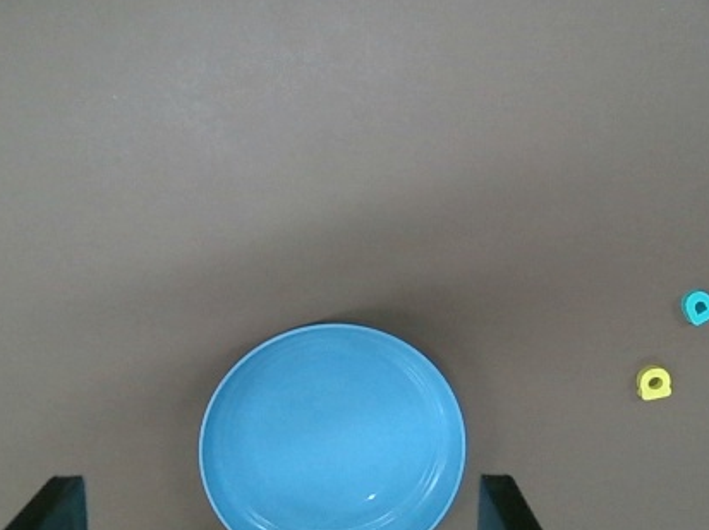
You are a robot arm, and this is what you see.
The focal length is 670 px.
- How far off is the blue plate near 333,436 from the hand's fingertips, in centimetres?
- That's about 36 cm.
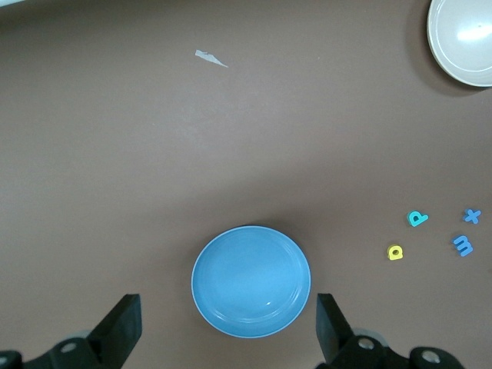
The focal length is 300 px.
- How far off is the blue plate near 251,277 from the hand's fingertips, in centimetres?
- That's about 36 cm.
